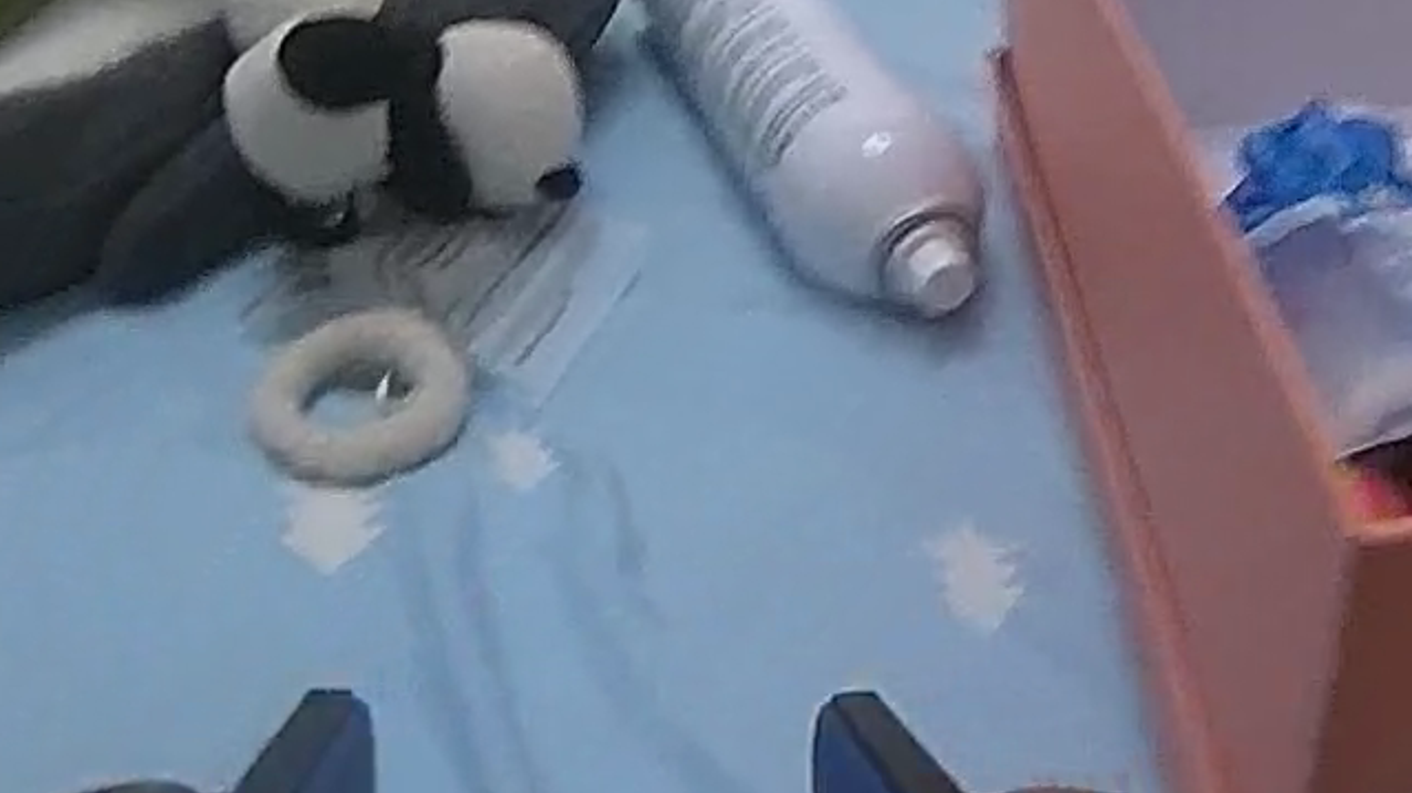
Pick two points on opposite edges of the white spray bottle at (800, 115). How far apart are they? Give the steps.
True size ≈ 5.3 cm
Edge pixels: (736, 175), (869, 52)
Apparent size = √((869 - 736)² + (175 - 52)²) = 181 px
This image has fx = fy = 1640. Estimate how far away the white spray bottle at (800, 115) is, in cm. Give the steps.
Distance from the camera = focal length · true size / apparent size = 1640 · 5.3 / 181 = 48.0 cm
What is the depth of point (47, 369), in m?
0.49
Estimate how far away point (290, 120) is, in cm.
45.9
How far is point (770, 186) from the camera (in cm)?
47.0
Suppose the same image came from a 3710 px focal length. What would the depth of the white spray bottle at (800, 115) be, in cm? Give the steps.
Distance from the camera = focal length · true size / apparent size = 3710 · 5.3 / 181 = 108.6 cm
